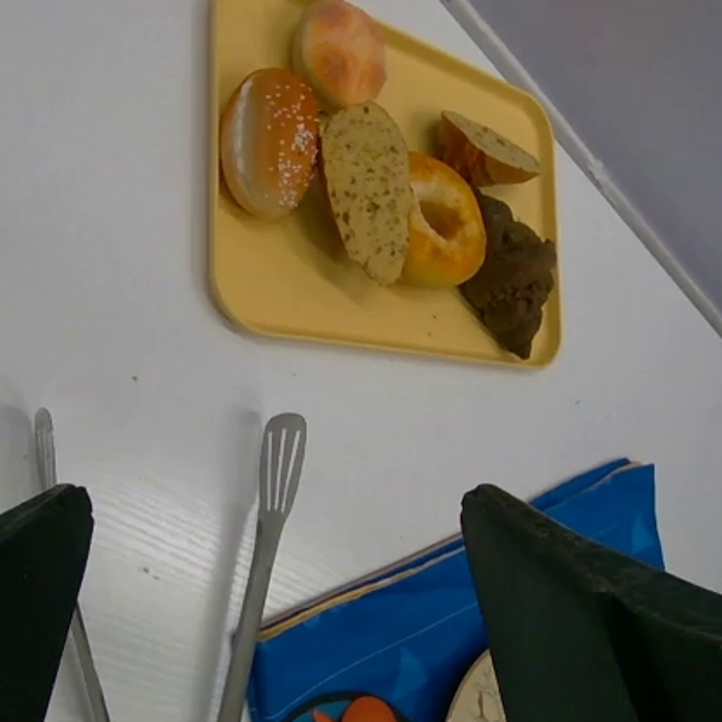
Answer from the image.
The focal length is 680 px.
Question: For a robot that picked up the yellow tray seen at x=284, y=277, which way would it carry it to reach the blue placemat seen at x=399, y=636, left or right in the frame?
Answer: right

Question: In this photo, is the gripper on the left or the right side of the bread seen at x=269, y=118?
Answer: right

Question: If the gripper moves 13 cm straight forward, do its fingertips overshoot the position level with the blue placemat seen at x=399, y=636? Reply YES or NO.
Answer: YES

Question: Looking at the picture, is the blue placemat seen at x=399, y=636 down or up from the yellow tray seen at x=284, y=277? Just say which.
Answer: down

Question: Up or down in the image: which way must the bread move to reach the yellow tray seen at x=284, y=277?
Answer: down

